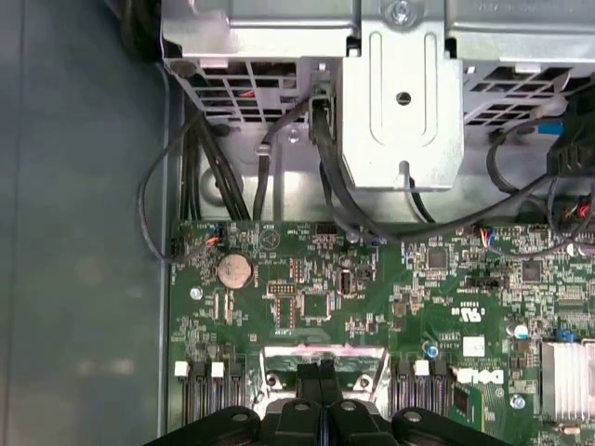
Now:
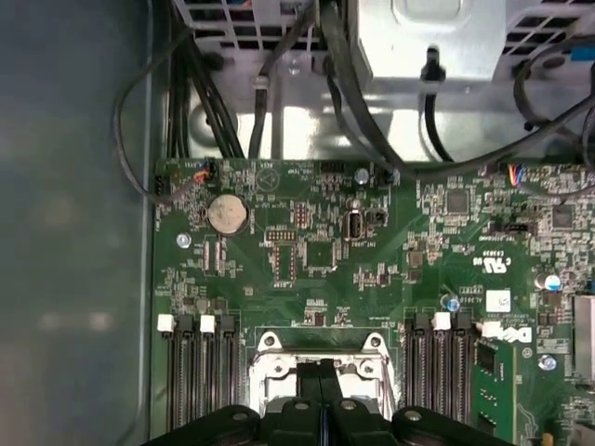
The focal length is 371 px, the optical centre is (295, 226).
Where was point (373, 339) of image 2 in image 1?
[362, 380]
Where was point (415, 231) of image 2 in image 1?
[400, 285]
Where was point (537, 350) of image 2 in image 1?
[509, 390]
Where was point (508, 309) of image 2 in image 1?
[482, 354]
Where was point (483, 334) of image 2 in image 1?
[458, 380]
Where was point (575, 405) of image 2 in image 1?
[542, 439]
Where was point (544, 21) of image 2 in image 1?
[510, 107]
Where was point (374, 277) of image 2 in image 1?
[363, 325]
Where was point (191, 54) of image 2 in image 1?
[202, 128]
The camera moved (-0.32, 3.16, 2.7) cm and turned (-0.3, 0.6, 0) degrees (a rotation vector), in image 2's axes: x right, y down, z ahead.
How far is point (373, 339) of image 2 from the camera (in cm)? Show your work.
Match in image 1: (362, 380)
Lens distortion: small
Corrected for the turn = (362, 380) rotated by (0.3, -0.6, 0) degrees = (358, 377)
Shift in y = 377 - 339 = 38 px
Pixels from centre = 377 - 226 = 151 px
Depth = (focal length * move down - pixels from centre * move ahead) / shift = (371 * 3.16 - 151 * 2.7) / 38 = (1172.36 - 407.7) / 38 = 764.66 / 38 = 20.1 cm
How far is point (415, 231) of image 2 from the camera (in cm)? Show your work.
Match in image 1: (400, 285)
Lens distortion: small
Corrected for the turn = (400, 285) rotated by (0.3, -0.6, 0) degrees = (396, 283)
Shift in y = 283 - 231 = 52 px
Pixels from centre = 283 - 226 = 57 px
Depth = (focal length * move down - pixels from centre * move ahead) / shift = (371 * 3.16 - 57 * 2.7) / 52 = (1172.36 - 153.9) / 52 = 1018.46 / 52 = 19.6 cm
